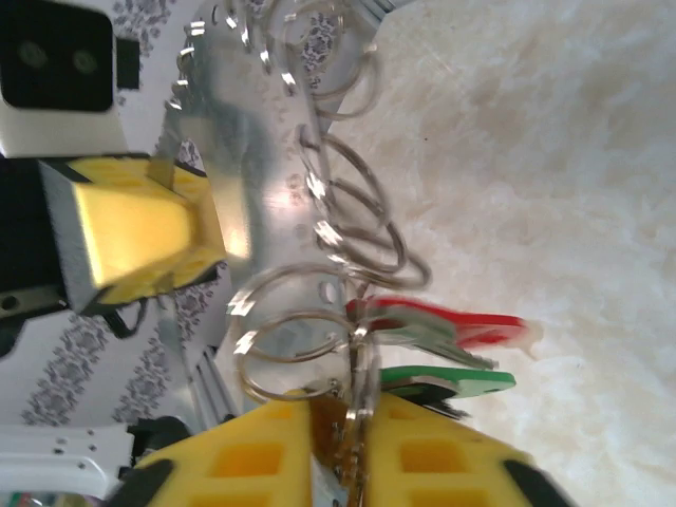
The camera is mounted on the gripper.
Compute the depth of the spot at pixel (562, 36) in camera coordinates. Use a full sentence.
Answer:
The spot at pixel (562, 36) appears at a camera distance of 396 millimetres.
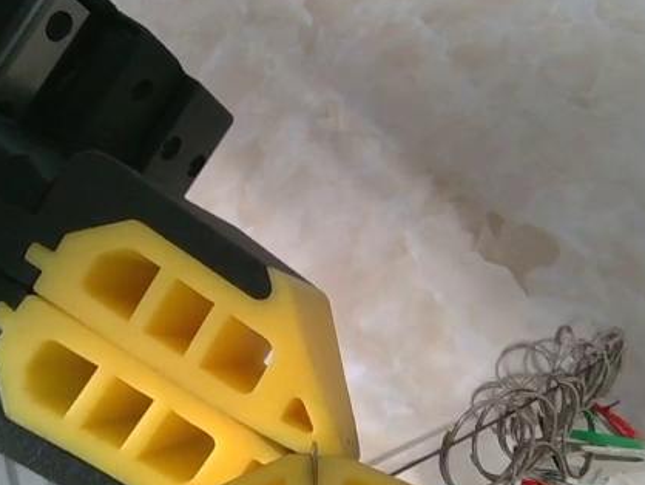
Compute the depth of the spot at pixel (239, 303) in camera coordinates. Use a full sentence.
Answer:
The spot at pixel (239, 303) appears at a camera distance of 103 millimetres.
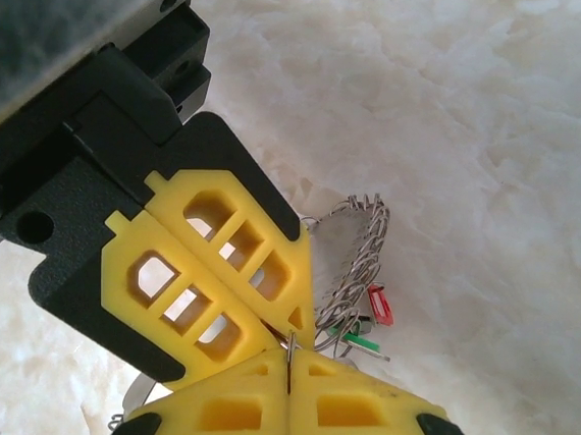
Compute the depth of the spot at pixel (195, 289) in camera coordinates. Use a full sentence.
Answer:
The spot at pixel (195, 289) appears at a camera distance of 95 millimetres.
